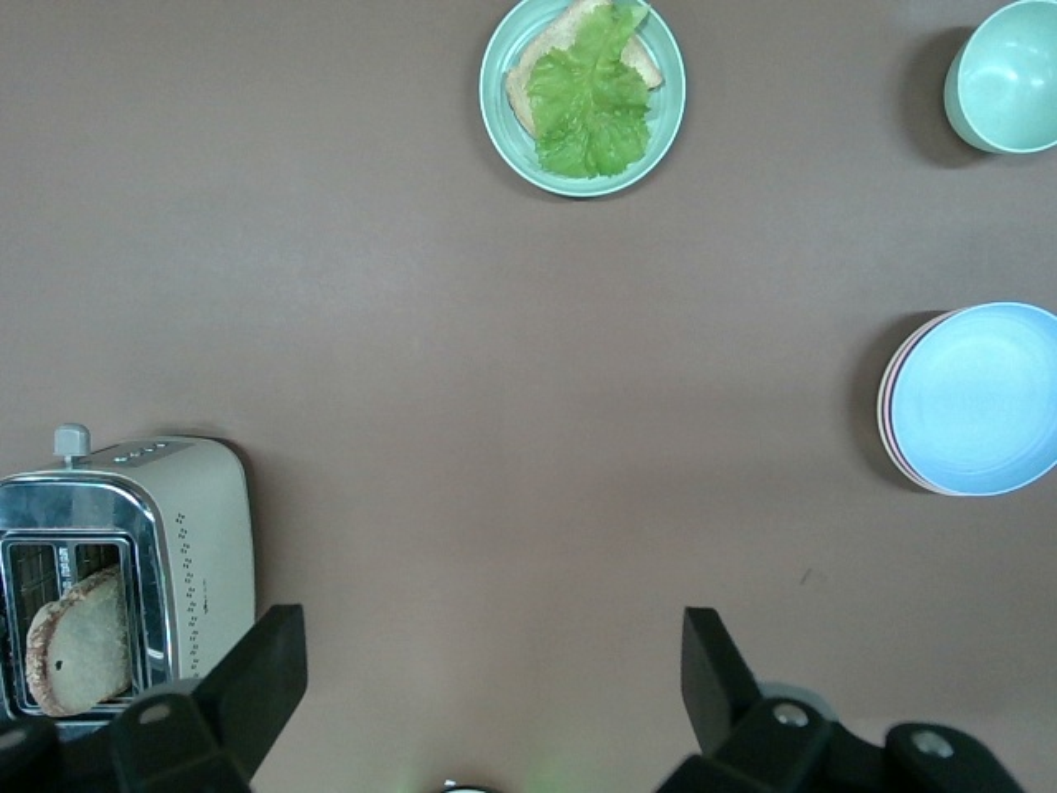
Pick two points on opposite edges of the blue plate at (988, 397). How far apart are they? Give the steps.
Actual size ≈ 19.5 cm
Edges: (966, 308), (966, 496)
Size in the image = 496 - 308 = 188 px
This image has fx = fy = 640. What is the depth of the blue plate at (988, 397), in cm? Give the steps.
Distance from the camera = focal length × actual size / size in the image = 640 × 19.5 / 188 = 66.4 cm
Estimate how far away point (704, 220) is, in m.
0.652
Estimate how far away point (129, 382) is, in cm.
66.4
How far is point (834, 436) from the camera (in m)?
0.686
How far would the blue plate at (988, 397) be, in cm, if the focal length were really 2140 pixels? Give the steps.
Distance from the camera = focal length × actual size / size in the image = 2140 × 19.5 / 188 = 222.0 cm
